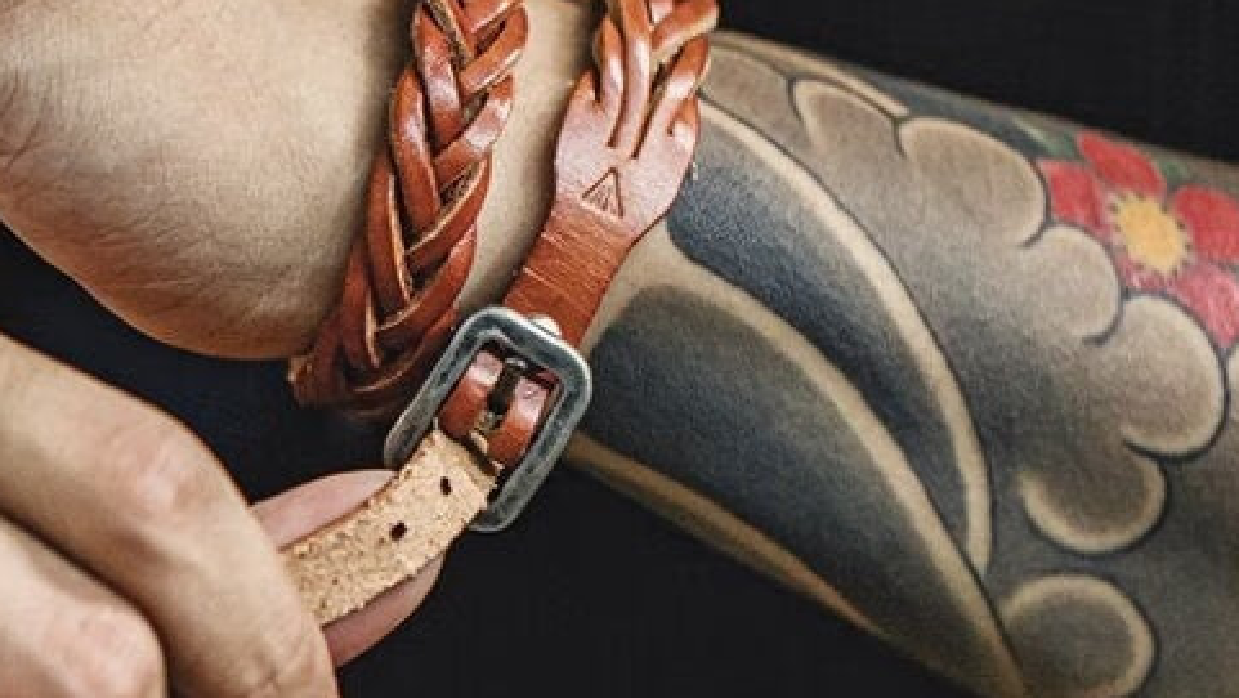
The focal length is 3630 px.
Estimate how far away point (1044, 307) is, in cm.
48.6
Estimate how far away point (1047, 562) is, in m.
0.49
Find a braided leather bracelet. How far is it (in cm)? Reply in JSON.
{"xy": [547, 297], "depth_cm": 44.6}
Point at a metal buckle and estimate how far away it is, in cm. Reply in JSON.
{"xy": [519, 361], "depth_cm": 43.9}
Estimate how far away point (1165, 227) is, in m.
0.49
